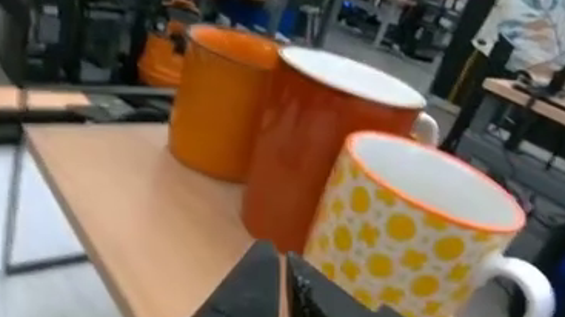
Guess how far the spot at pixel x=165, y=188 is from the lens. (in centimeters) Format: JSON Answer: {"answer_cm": 34.6}
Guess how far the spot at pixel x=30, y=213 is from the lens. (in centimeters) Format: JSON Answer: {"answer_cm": 49.3}
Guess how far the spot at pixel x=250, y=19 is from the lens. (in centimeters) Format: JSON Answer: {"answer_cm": 376.3}
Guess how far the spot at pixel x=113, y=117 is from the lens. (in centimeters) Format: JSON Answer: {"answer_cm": 70.6}
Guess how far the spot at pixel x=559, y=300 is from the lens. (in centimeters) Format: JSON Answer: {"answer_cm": 212.6}
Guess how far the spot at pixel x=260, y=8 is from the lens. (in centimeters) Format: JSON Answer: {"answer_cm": 372.6}
